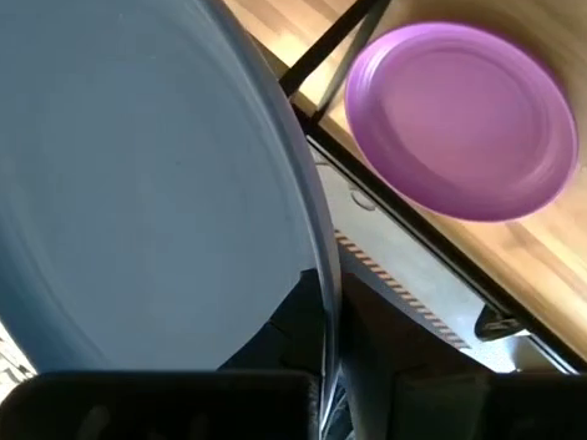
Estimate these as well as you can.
Looking at this photo, what's the depth of point 193,318 (cm)? A rough figure will do. Digits only. -> 16
Give me the range from the camera to point 20,271. Answer in cm. A rough figure will do. Digits only. -> 19
Which of point 96,324 and point 211,216 is the camera farther from? -> point 96,324
what is distance of point 553,256 to the camera
Answer in cm. A rough figure will do. Digits only. -> 39
